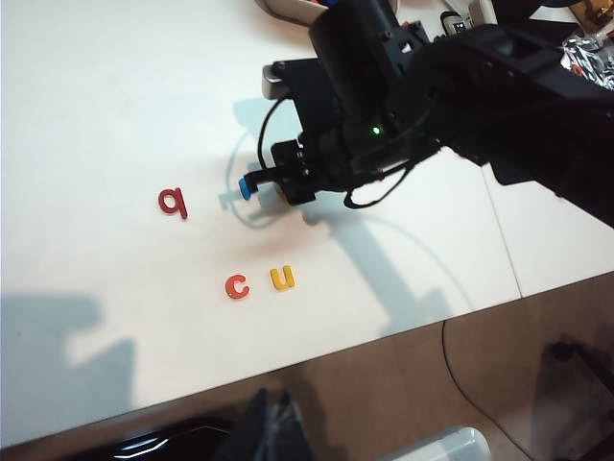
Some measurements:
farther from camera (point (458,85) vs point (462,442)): Point (462,442).
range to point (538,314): 1650 mm.
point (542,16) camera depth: 792 mm.
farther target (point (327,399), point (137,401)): Point (327,399).
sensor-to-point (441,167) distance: 596 mm.
